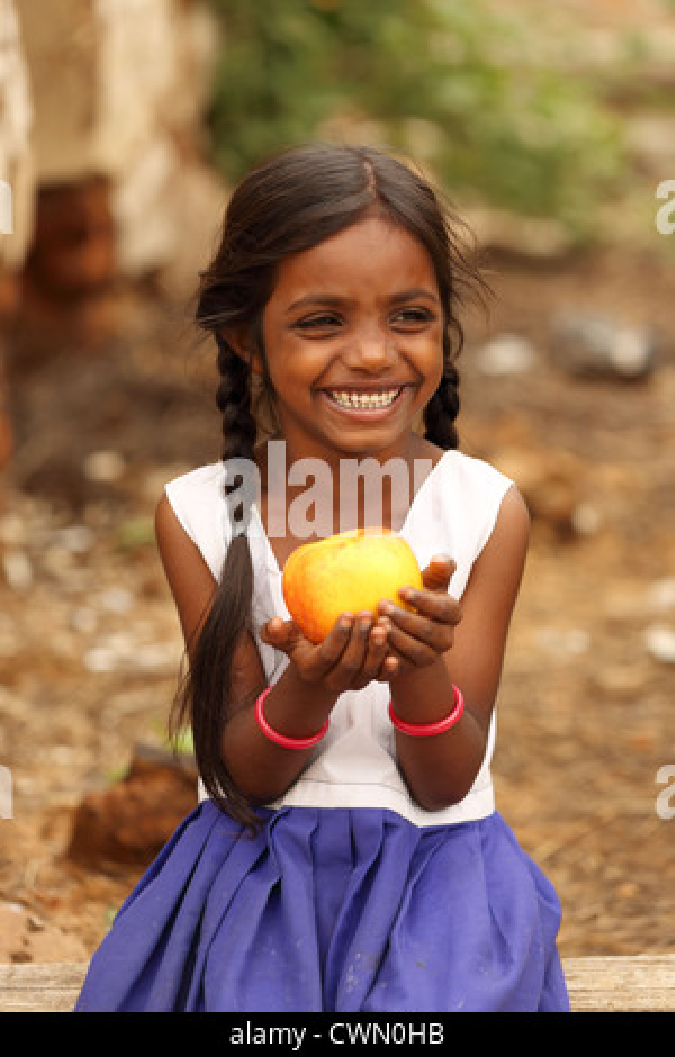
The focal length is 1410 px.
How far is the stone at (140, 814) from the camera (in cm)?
304.3
